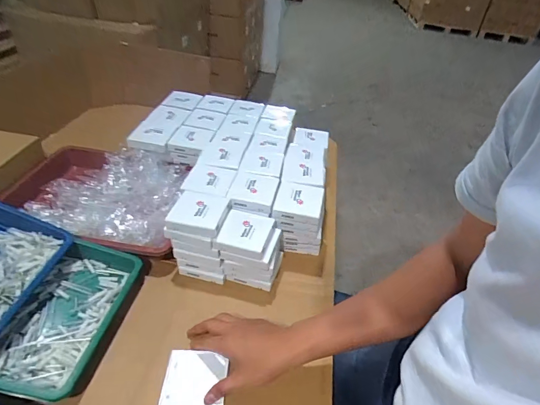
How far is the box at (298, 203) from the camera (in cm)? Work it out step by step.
Edge pixels: (274, 200), (323, 208)
Physical span ~ 9.5 cm
Span in pixels = sqrt((323 - 274)**2 + (208 - 200)**2) = 50 px
Focal length ~ 340 px
Distance = focal length * physical span / span in pixels = 340 * 9.5 / 50 = 64.6 cm
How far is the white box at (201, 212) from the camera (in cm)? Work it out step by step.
Edge pixels: (171, 209), (224, 219)
Physical span ~ 9.5 cm
Span in pixels = sqrt((224 - 171)**2 + (219 - 209)**2) = 54 px
Distance = focal length * physical span / span in pixels = 340 * 9.5 / 54 = 59.8 cm
